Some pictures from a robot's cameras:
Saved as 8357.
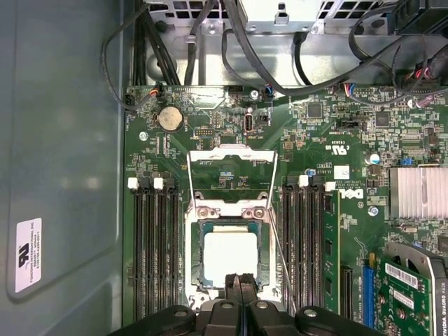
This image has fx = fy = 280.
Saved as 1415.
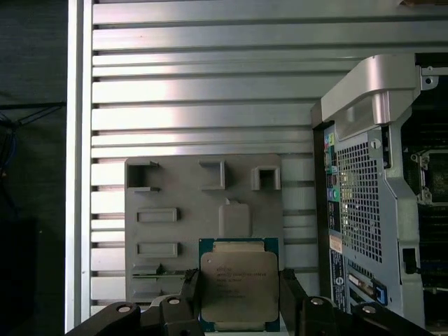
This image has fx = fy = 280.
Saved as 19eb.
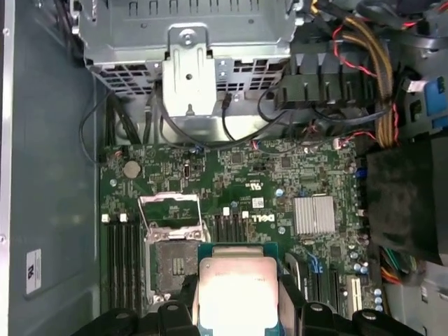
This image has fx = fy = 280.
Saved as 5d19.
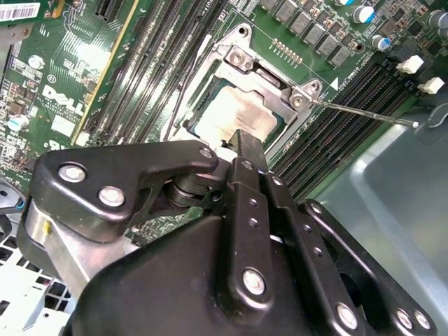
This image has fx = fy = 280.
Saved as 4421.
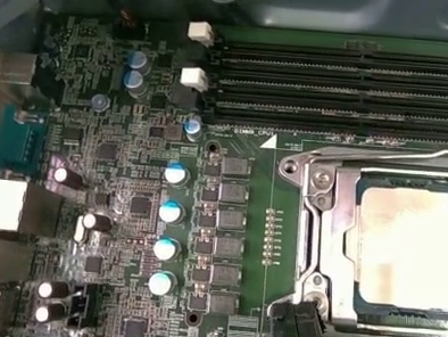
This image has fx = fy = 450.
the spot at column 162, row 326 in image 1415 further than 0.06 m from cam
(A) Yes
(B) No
A
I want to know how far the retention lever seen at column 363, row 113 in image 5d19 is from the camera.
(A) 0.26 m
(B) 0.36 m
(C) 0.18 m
C
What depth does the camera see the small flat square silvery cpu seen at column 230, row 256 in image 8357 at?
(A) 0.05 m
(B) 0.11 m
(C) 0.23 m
C
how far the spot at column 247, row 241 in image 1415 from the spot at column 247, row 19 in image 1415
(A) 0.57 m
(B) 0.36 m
B
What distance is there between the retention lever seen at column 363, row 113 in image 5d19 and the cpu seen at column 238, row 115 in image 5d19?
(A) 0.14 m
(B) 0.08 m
B
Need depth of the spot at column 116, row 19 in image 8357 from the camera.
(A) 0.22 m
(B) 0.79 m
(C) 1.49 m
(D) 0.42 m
A
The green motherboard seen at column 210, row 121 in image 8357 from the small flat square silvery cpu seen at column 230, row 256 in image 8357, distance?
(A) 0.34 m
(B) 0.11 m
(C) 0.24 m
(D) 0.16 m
B
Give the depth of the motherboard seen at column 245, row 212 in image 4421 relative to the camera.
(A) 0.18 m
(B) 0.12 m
A
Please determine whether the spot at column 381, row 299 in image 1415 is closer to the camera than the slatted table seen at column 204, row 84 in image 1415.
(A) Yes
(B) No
A
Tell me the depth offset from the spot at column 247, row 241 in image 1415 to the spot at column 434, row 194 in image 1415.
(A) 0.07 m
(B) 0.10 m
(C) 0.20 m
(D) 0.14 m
C
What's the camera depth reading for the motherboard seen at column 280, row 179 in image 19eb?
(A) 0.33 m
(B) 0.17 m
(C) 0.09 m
A
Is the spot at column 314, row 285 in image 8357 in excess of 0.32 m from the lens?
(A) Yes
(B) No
B
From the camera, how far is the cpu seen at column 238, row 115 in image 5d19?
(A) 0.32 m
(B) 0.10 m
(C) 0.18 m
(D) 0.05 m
C
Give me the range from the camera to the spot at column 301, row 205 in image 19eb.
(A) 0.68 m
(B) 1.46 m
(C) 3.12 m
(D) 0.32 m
D
